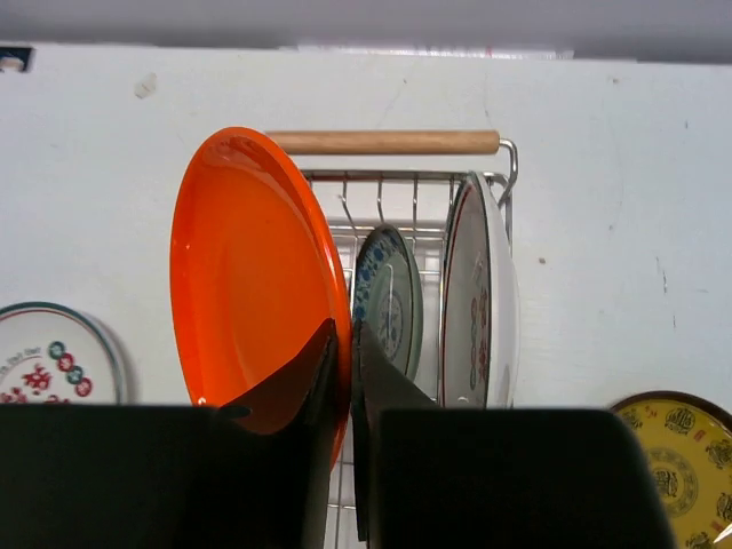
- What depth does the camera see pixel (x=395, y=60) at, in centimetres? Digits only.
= 47.8
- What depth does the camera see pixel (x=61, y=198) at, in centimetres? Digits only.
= 48.8
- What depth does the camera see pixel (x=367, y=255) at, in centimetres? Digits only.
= 37.0
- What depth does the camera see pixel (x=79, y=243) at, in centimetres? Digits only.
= 47.6
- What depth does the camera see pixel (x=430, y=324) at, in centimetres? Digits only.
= 41.3
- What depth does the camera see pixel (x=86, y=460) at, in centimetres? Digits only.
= 3.1
